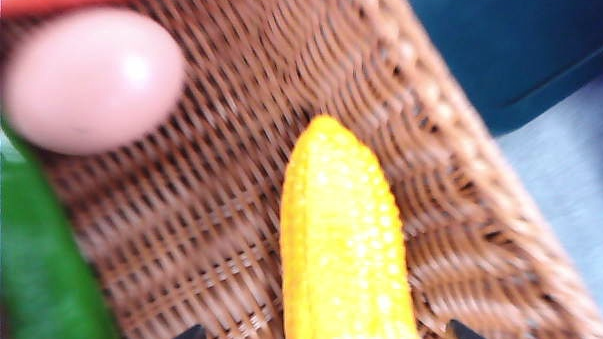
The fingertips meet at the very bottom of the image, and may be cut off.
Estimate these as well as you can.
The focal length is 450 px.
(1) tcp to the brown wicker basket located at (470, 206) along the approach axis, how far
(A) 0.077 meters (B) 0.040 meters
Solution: B
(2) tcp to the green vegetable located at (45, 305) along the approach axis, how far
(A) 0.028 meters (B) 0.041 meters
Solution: A
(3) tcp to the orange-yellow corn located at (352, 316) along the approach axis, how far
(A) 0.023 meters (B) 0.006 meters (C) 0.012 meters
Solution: A
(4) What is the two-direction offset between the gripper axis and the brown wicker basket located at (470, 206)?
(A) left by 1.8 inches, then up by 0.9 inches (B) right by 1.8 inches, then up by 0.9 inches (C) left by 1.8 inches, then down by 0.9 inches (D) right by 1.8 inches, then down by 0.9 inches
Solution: B
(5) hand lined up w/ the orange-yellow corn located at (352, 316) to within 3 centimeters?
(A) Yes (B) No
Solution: A
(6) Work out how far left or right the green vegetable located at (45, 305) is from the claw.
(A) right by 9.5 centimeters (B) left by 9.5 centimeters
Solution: B
